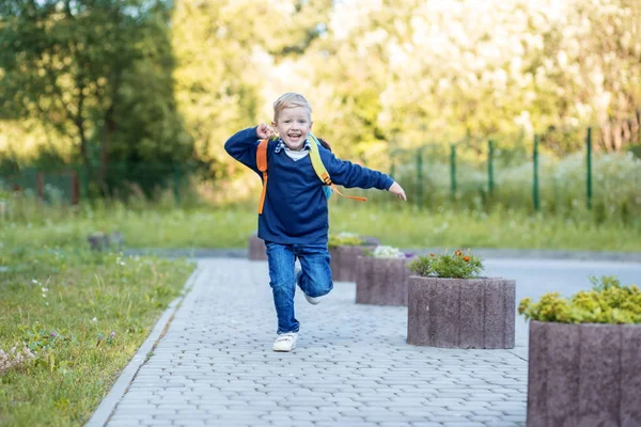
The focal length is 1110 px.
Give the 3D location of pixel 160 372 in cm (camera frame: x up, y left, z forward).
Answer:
(-103, 103, 718)

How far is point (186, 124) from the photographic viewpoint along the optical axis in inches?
1601

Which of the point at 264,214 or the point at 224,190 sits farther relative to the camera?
the point at 224,190

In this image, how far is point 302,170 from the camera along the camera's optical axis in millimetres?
8211

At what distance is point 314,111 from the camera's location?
1797 inches

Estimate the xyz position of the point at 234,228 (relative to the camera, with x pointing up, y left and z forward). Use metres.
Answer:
(-0.35, 1.96, 25.28)

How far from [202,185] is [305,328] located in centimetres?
2822

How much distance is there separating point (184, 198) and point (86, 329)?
27219mm

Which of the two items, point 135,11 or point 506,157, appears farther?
point 135,11

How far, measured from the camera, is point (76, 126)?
42.2m

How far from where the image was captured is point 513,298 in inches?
334

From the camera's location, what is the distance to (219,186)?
37.1 metres

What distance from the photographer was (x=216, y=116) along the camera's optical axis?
41.6 metres

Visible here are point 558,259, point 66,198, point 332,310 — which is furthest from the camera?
point 66,198

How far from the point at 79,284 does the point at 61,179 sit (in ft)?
85.1

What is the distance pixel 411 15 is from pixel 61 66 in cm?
1514

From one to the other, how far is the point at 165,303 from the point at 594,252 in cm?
1260

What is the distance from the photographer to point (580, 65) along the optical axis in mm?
36906

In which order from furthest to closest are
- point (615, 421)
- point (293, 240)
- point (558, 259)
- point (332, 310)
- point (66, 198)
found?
point (66, 198)
point (558, 259)
point (332, 310)
point (293, 240)
point (615, 421)

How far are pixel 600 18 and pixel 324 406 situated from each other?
31894 mm

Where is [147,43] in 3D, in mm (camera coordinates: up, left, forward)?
(5997, 6072, 39000)

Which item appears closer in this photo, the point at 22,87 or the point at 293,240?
the point at 293,240

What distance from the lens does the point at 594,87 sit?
3594 centimetres
